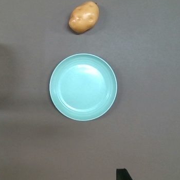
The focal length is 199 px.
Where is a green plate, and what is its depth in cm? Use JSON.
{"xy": [82, 87], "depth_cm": 59.5}
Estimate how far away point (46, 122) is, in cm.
62.3
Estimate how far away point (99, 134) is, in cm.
62.3
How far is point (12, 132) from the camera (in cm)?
63.2
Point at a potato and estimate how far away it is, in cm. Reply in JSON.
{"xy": [84, 17], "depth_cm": 52.5}
